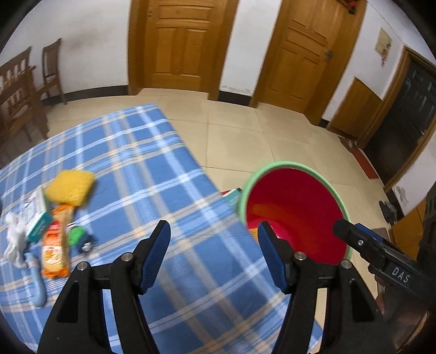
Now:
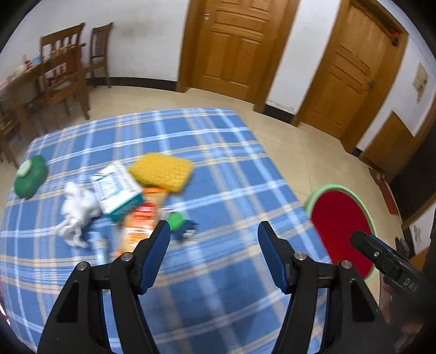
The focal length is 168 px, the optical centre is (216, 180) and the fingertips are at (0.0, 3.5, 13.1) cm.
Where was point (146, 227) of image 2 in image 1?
[54, 244]
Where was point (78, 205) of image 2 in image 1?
[13, 231]
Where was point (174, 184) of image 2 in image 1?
[75, 198]
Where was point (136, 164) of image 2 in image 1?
[51, 185]
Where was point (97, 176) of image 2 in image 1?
[27, 203]
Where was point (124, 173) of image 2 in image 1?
[40, 196]
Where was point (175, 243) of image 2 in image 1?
[81, 257]
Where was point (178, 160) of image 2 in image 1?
[81, 173]
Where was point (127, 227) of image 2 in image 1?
[44, 246]
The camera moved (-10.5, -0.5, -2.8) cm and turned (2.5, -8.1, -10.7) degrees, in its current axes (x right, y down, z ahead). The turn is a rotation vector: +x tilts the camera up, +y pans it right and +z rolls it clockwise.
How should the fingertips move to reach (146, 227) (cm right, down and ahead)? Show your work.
Match in image 1: (54, 244)
Lens distortion: too large to triangulate
Estimated depth ≈ 16.5 cm
Right of the camera ≈ -7.5 cm
Down from the camera ≈ 5.1 cm
From the fingertips = (right, down, depth) − fingertips = (-7.5, 5.1, 16.5) − (0.0, 3.5, 13.1) = (-7.5, 1.6, 3.4) cm
Would the fingertips close on that exact spot? no
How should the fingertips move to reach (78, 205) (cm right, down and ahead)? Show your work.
Match in image 1: (13, 231)
Lens distortion: too large to triangulate
Estimated depth ≈ 14.4 cm
Right of the camera ≈ -15.9 cm
Down from the camera ≈ 2.9 cm
From the fingertips = (right, down, depth) − fingertips = (-15.9, 2.9, 14.4) − (0.0, 3.5, 13.1) = (-15.9, -0.6, 1.3) cm
Would the fingertips close on that exact spot? no
